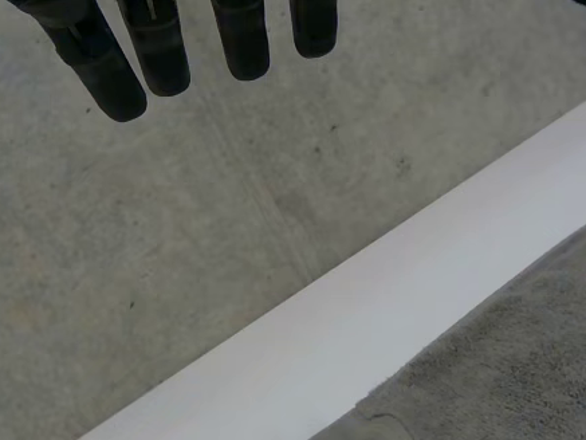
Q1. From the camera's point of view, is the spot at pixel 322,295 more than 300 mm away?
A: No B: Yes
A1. B

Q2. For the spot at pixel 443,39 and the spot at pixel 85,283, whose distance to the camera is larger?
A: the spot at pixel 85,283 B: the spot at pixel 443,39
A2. B

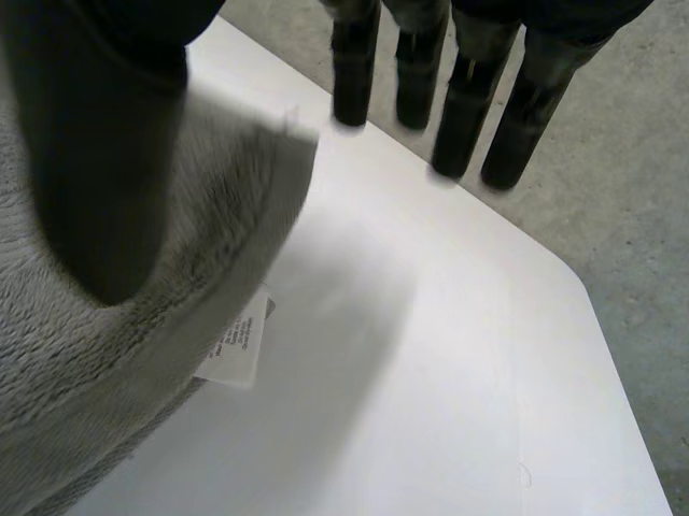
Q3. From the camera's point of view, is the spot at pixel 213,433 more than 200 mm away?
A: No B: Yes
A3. A

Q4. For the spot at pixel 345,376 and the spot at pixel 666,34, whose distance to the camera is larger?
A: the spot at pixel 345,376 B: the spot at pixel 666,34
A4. B

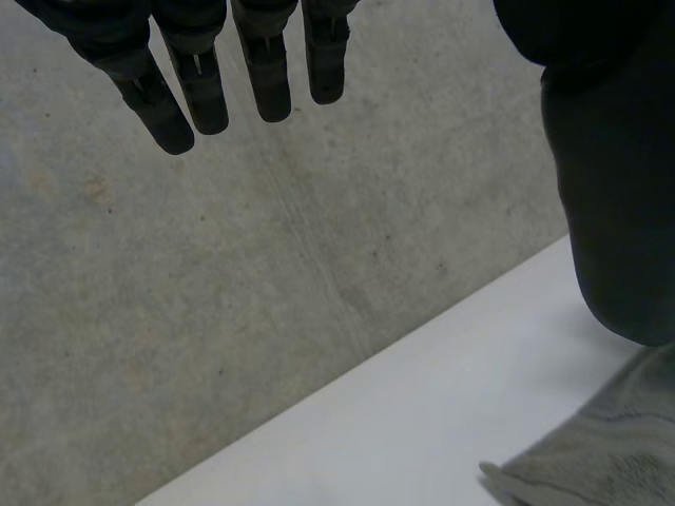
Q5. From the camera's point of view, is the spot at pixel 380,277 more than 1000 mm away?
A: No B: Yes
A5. A

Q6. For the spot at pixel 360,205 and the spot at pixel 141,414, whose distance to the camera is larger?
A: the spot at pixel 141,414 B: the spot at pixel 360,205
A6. B

